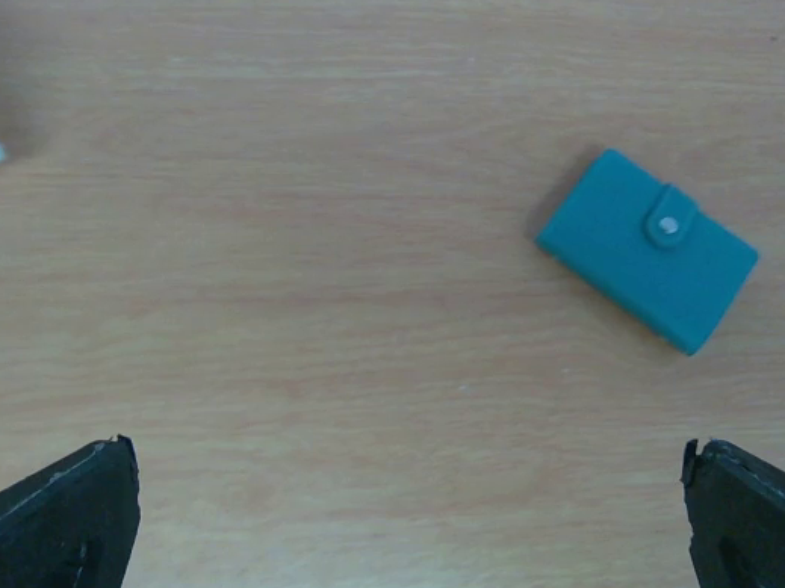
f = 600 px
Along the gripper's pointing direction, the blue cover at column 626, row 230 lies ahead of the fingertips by 9.2 in.
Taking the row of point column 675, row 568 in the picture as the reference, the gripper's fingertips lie above it.
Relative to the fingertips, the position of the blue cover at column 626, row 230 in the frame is higher.
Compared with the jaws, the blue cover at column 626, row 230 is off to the right.
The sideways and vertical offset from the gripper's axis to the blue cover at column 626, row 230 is 4.7 in right and 2.1 in down.
